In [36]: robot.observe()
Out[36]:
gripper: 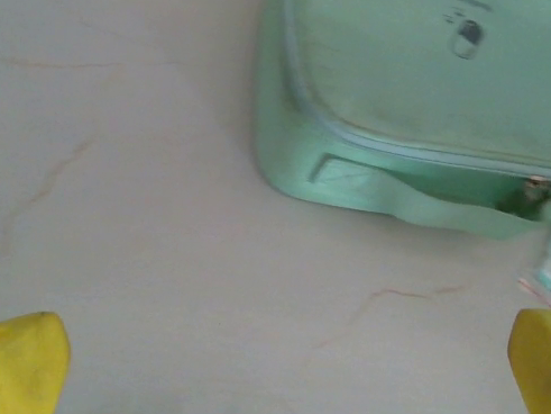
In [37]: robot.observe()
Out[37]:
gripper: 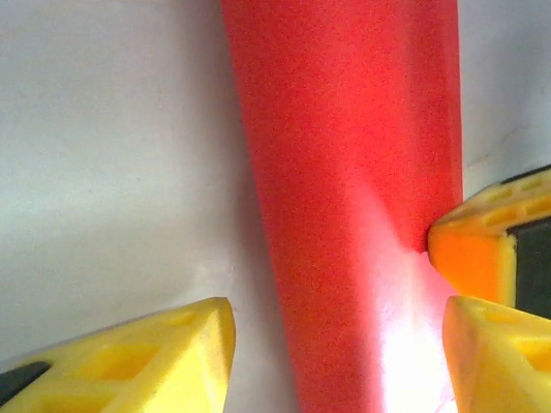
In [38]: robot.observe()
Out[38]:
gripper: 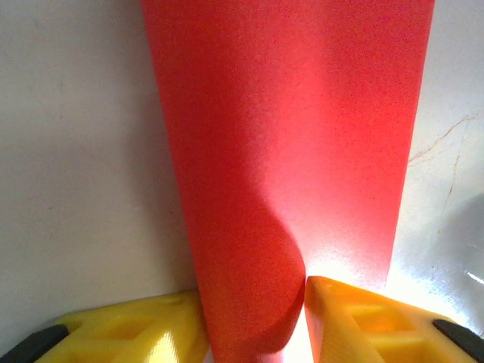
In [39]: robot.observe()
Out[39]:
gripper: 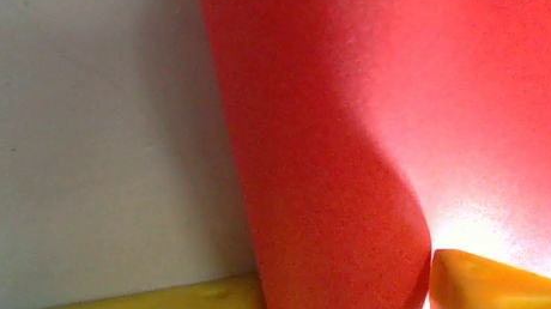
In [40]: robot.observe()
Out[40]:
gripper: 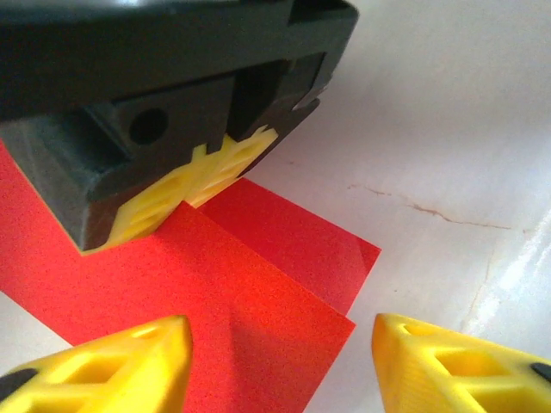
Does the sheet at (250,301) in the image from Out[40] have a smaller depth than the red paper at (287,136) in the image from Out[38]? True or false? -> False
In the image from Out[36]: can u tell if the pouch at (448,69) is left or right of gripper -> Right
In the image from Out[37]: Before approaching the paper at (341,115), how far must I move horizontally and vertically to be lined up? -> 0.1 cm to the right; 3.8 cm up
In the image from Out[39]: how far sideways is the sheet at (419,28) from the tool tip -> 1.2 cm to the right
